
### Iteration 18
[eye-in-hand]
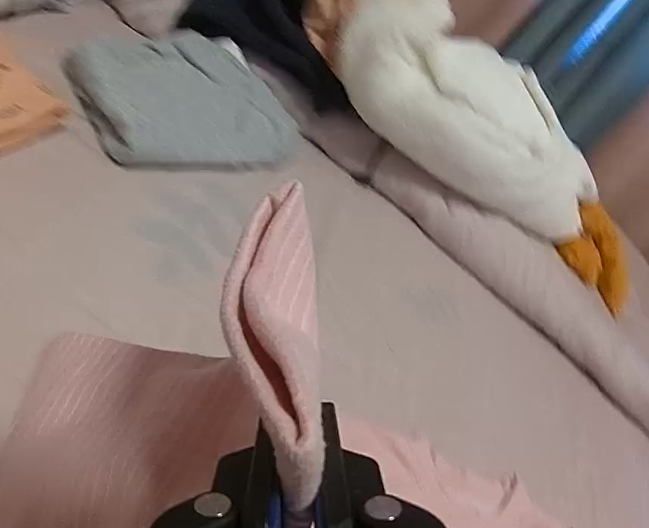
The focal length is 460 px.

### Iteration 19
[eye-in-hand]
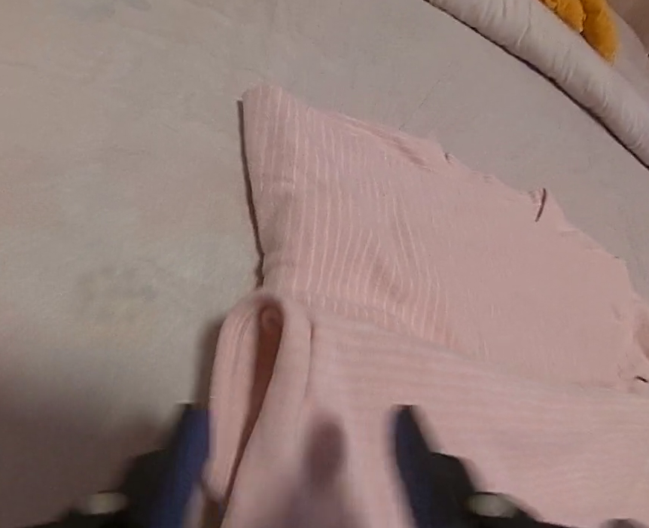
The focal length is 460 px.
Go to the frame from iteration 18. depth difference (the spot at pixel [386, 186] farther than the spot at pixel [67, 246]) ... 32.9 cm.
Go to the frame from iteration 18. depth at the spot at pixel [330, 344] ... 37.8 cm.
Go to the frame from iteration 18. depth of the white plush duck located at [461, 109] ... 51.8 cm.
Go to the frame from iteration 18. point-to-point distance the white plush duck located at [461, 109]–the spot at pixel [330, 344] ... 33.1 cm.
